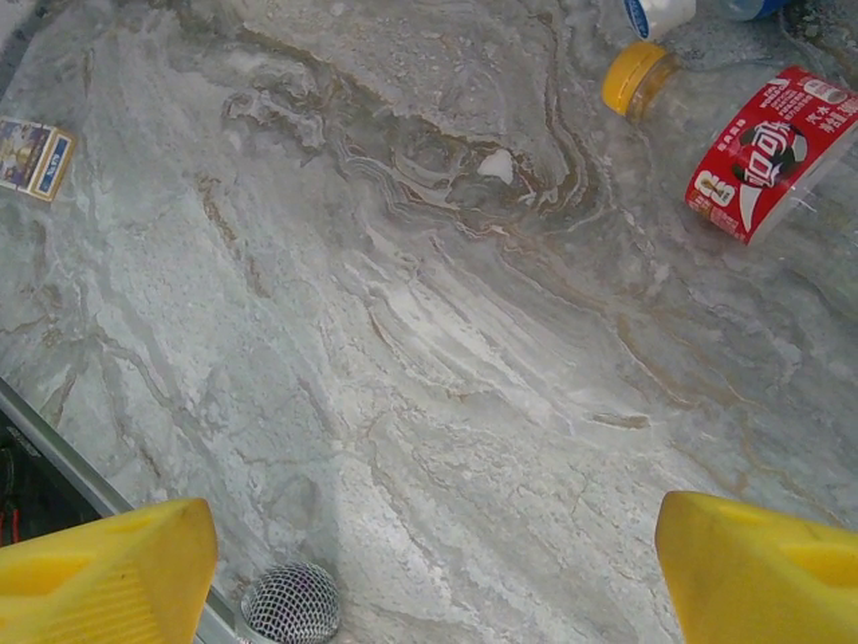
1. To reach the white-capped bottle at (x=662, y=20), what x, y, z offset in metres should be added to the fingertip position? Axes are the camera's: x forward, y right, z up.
(0.139, 0.103, 0.170)
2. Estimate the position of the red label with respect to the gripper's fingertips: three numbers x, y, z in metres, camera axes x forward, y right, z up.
(0.088, 0.119, 0.099)
